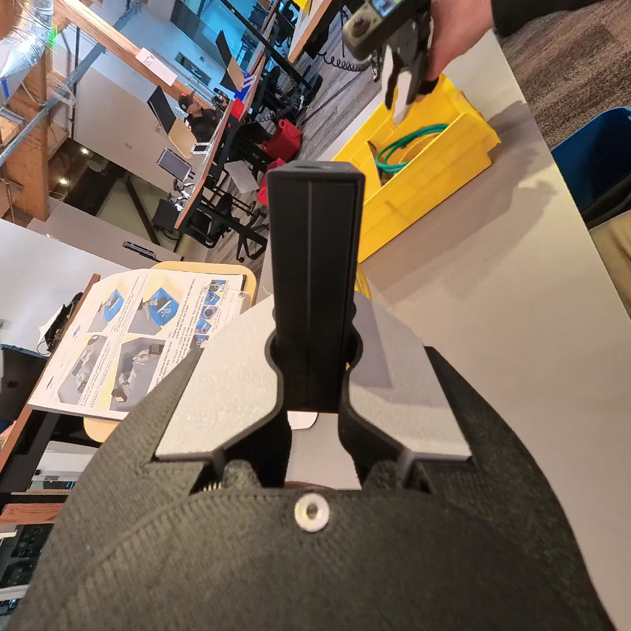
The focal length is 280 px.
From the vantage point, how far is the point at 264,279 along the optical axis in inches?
36.06

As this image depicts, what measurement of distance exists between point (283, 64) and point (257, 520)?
4.81 meters

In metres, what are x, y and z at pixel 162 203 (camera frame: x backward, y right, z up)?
(-2.822, -1.545, 1.141)

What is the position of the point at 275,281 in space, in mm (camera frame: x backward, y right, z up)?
(-82, -12, 10)

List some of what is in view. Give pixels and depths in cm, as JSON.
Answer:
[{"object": "black switch", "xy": [315, 273], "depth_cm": 8.0}, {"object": "grey table", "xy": [486, 309], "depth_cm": 34.0}, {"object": "blue bin", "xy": [601, 154], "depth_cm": 73.2}, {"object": "printed instruction sheet", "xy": [133, 346], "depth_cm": 49.6}]

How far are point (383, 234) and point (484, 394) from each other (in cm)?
30.5

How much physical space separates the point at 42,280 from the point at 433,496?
5.26m

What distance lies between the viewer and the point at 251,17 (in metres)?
4.85

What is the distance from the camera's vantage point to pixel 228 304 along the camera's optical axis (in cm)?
51.5

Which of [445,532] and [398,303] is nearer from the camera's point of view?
[445,532]

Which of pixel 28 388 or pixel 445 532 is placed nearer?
pixel 445 532

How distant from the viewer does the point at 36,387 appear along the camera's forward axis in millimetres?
562

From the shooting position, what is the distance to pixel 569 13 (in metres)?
1.20

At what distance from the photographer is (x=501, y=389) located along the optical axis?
29.8 centimetres

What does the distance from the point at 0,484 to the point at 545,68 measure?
112.13 inches

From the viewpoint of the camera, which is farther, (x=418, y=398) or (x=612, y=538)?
(x=612, y=538)

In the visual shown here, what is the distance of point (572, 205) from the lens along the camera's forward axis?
1.009 feet

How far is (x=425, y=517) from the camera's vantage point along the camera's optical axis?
0.05 metres
